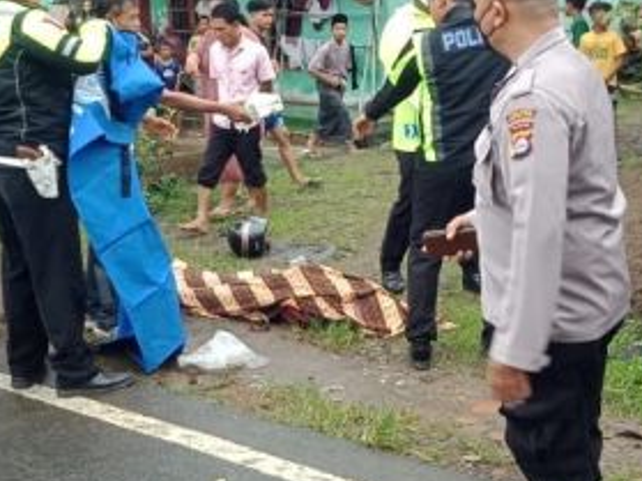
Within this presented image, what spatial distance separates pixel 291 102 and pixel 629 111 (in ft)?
15.2

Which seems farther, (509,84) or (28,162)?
(28,162)

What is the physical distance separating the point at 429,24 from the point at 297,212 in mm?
3915

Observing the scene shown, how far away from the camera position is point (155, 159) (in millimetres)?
10547

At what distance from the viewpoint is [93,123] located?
5.41 metres

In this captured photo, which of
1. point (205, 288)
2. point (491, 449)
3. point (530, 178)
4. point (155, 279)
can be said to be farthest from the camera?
point (205, 288)

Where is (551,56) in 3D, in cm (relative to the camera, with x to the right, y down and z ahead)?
(58, -46, 309)

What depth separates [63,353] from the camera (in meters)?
5.39

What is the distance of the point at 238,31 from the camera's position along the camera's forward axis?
9.77 m

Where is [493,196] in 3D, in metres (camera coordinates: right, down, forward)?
(0.45, -0.11, 3.20)

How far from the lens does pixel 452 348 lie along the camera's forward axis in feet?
19.6

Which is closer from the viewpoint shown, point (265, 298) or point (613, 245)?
point (613, 245)

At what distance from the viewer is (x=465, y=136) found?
5.47m

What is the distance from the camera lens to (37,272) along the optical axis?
17.5 feet

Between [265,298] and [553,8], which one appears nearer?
[553,8]

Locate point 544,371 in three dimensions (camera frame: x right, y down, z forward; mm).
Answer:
(565, 331, 3156)

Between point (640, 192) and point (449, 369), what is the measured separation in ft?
15.4

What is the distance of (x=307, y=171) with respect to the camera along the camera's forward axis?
1188 cm

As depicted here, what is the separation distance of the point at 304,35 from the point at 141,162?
22.9ft

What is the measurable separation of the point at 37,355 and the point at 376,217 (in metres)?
4.07

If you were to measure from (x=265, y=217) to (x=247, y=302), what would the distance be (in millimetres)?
2899

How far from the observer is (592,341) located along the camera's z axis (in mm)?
3163

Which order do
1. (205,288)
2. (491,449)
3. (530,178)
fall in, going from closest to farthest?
(530,178), (491,449), (205,288)
